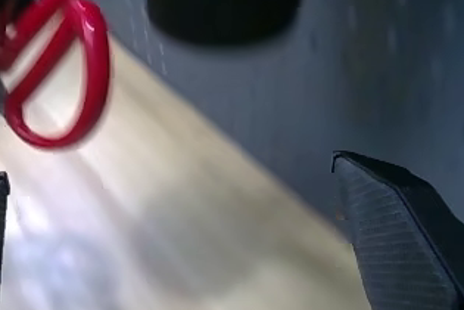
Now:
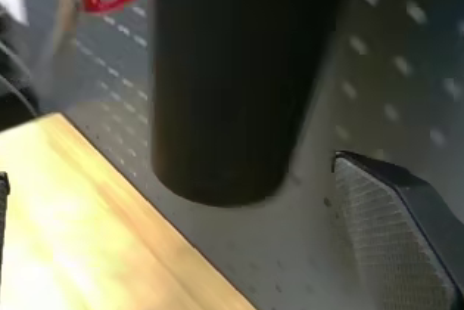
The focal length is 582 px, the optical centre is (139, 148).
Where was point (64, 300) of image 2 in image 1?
[81, 184]
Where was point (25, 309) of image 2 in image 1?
[44, 194]
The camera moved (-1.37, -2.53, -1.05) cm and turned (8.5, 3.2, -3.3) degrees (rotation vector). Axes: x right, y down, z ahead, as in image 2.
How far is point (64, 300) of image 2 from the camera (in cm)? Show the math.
In image 1: (81, 184)
Lens distortion: small
Without the rotation = (81, 184) rotated by (-8.5, -3.2, 3.3) degrees = (42, 268)
Parallax in y = 268 - 300 = -32 px
Pixels from centre = 268 - 148 = 120 px
Depth = (focal length * move down - pixels from centre * move ahead) / parallax = (582 * (-2.53) - 120 * (-1.05)) / (-32) = (-1472.46 - (-126)) / (-32) = -1346.46 / (-32) = 42.1 cm
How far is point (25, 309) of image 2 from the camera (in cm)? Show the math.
In image 1: (44, 194)
Lens distortion: small
Without the rotation = (44, 194) rotated by (-8.5, -3.2, 3.3) degrees = (3, 277)
Parallax in y = 277 - 309 = -32 px
Pixels from centre = 277 - 148 = 129 px
Depth = (focal length * move down - pixels from centre * move ahead) / parallax = (582 * (-2.53) - 129 * (-1.05)) / (-32) = (-1472.46 - (-135.45)) / (-32) = -1337.01 / (-32) = 41.8 cm
